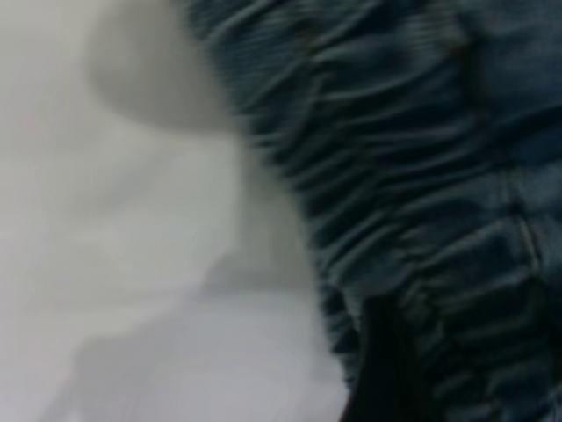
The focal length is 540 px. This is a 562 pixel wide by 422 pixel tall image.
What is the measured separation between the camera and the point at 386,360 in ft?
0.323

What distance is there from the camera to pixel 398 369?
0.312ft
